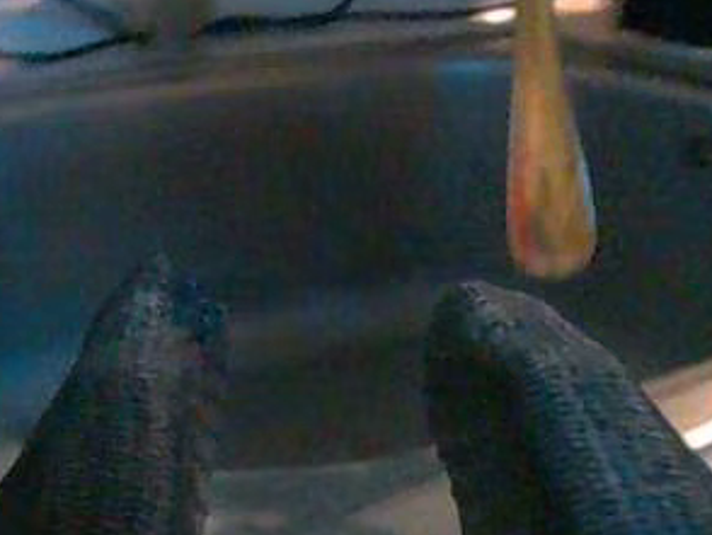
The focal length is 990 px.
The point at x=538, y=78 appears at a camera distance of 209 millimetres.
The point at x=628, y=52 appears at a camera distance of 640 millimetres.
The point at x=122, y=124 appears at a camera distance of 537 millimetres.
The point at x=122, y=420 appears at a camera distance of 72 millimetres.
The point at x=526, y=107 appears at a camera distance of 212 millimetres.
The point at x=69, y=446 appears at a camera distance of 70 millimetres.
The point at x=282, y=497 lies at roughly 209 millimetres from the camera.
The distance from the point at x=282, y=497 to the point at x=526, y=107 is 97 millimetres.
